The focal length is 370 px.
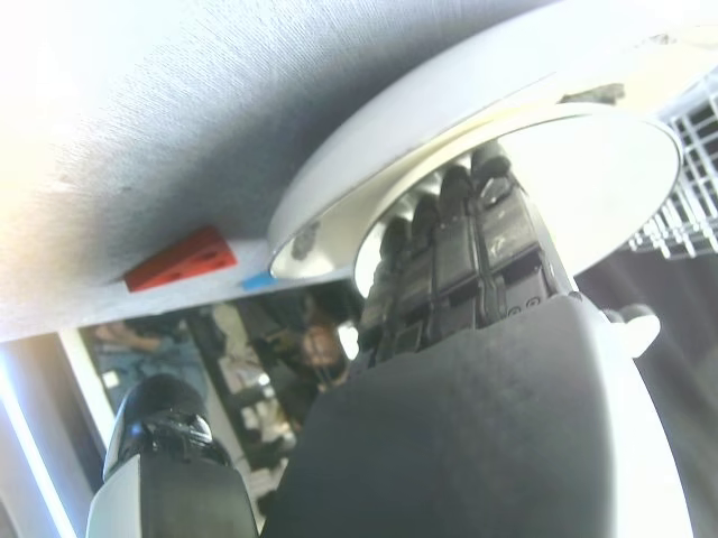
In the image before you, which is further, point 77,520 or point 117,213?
point 77,520

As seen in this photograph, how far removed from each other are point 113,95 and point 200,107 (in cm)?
1.9

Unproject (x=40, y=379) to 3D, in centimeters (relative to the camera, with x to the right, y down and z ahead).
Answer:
(-35.5, 9.6, 37.3)

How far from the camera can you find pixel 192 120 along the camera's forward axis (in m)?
0.093

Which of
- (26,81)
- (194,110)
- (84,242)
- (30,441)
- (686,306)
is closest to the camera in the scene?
(26,81)

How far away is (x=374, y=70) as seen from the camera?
0.104 m

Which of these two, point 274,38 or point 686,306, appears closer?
point 274,38

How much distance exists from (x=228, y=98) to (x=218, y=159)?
0.093 ft

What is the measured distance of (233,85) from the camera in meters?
0.088

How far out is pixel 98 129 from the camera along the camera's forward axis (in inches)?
3.22

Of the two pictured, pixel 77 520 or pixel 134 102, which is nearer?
pixel 134 102

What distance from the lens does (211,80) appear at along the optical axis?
0.083 meters

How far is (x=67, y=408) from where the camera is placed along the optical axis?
15.15 inches

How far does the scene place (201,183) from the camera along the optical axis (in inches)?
4.90

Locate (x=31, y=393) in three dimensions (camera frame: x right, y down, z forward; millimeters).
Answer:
(-354, 108, 361)

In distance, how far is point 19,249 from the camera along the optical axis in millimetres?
110

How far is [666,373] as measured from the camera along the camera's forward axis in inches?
30.61

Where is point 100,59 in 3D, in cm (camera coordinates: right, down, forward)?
(-5.2, -4.2, 6.6)

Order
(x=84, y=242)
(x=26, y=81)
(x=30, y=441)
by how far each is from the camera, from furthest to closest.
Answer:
(x=30, y=441)
(x=84, y=242)
(x=26, y=81)

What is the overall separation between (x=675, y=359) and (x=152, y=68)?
973mm

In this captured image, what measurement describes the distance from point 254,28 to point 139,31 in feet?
0.070

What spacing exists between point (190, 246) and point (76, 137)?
9.1cm

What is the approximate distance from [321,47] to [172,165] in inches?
2.18
